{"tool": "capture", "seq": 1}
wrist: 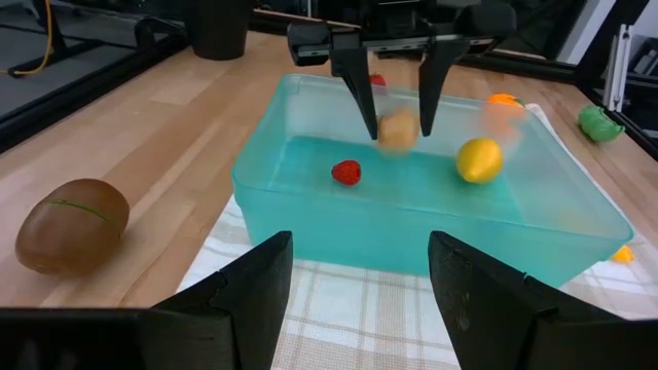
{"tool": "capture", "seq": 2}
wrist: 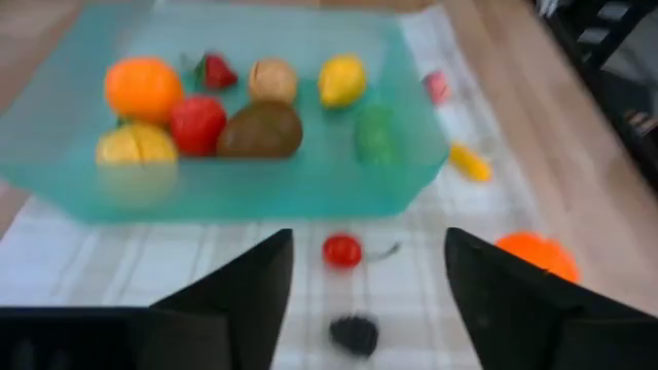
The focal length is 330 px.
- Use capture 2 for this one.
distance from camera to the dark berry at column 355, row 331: 182 mm
